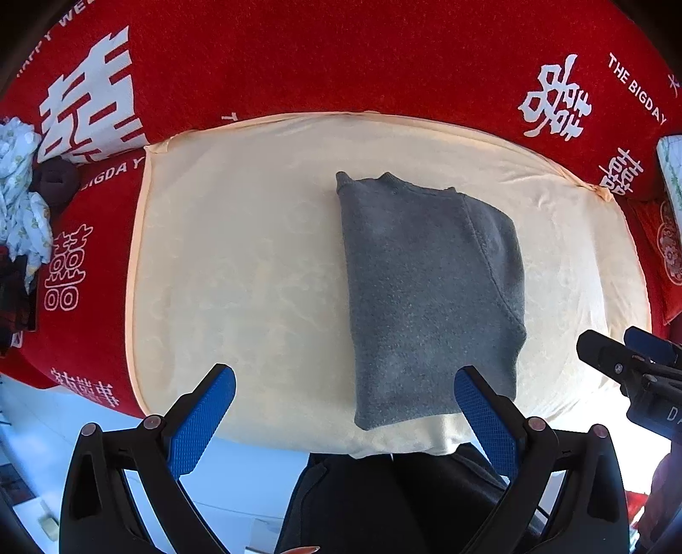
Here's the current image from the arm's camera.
Checking: how far is the spot at column 505, row 257 from my camera right now? I need it in cm. 28.6
The spot at column 487, row 409 vs the spot at column 340, row 82, which is nearer the lens? spot at column 487, row 409
Estimate the real-world distance between the spot at column 487, row 409 and the spot at column 339, row 330. I need it in cm. 24.0
